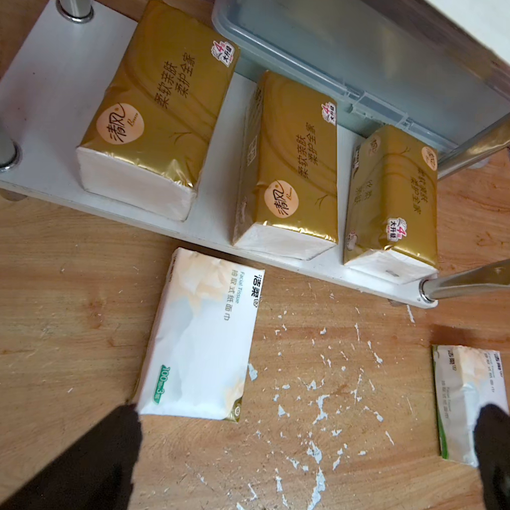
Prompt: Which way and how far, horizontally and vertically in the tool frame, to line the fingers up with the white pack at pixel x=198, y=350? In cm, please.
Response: Left by 9.2 centimeters / down by 13.6 centimeters

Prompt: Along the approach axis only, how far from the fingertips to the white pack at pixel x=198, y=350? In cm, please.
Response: Around 15.8 centimeters

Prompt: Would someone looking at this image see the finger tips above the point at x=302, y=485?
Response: Yes

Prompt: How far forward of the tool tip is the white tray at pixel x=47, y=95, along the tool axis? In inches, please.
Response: Around 9.8 inches

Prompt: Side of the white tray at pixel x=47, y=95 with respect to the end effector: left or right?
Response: Left

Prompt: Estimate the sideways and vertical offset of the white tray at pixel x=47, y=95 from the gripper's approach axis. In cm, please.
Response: Left by 22.1 centimeters / up by 5.3 centimeters

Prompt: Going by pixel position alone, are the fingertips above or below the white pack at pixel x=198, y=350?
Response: Below

